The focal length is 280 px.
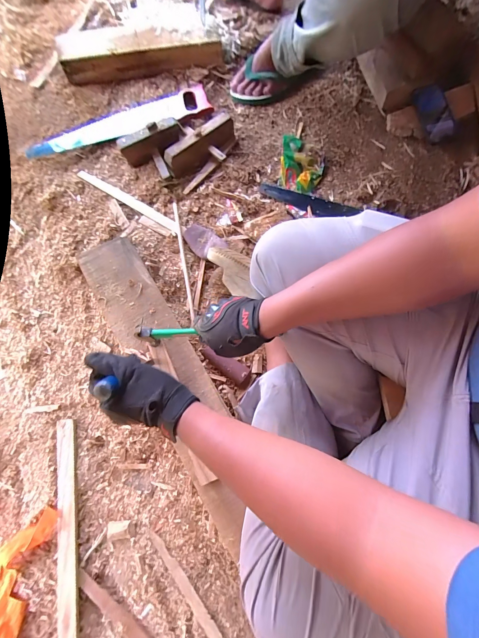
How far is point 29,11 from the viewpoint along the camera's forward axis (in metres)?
0.805

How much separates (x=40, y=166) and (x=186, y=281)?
482 millimetres

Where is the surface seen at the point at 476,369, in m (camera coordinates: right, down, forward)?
(0.276, 0.059, 0.333)

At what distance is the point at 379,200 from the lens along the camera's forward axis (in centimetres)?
67.9

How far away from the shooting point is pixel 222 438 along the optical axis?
33.6cm

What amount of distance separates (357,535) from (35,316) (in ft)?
2.398

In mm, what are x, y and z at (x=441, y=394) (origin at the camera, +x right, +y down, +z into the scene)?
(258, 96, 364)

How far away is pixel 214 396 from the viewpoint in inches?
22.12

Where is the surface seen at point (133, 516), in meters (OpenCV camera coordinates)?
(-0.216, 0.403, 0.580)

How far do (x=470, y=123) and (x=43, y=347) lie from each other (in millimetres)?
1149

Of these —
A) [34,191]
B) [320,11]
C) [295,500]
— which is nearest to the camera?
[295,500]

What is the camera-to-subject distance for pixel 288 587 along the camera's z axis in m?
0.367

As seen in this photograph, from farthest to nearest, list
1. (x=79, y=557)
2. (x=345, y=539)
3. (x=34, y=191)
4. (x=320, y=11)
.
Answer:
(x=34, y=191) → (x=79, y=557) → (x=320, y=11) → (x=345, y=539)

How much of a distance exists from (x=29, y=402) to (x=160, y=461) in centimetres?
31.6

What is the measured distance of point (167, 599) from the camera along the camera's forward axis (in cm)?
54.7

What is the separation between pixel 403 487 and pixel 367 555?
0.164 metres

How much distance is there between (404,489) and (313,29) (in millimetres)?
750

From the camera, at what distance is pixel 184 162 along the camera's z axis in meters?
0.688

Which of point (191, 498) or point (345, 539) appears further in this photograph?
point (191, 498)

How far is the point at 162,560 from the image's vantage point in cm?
56.2

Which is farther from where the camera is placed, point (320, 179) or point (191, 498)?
point (320, 179)

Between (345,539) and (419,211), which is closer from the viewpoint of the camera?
(345,539)

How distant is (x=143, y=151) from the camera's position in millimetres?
677
